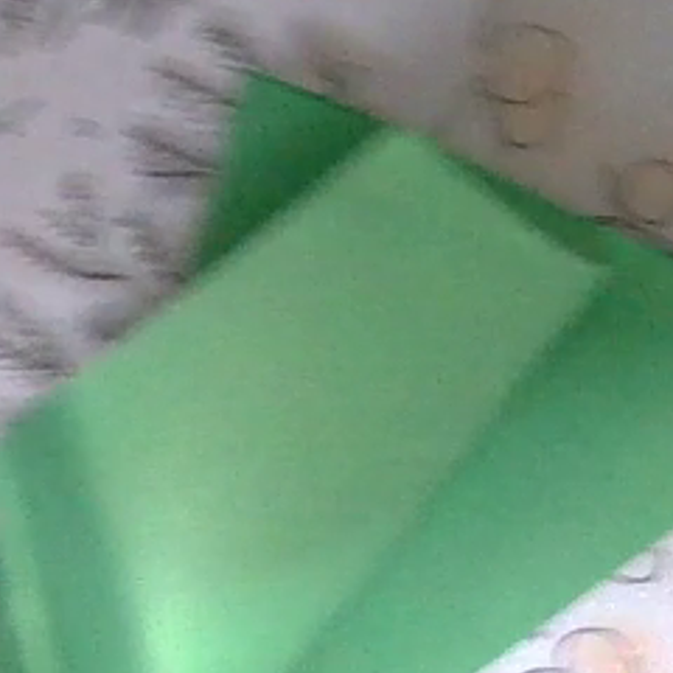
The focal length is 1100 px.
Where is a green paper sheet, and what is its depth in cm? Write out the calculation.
Pixel: (427, 399)
Edges: (205, 231), (507, 646)
Size in the image = sqrt((507 - 205)**2 + (646 - 231)**2) = 513 px
True size ~ 6.8 cm
Distance from the camera = focal length * true size / size in the image = 1100 * 6.8 / 513 = 14.6 cm
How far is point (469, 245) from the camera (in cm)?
12.9
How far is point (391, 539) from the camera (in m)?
0.14
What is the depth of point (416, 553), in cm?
14.0
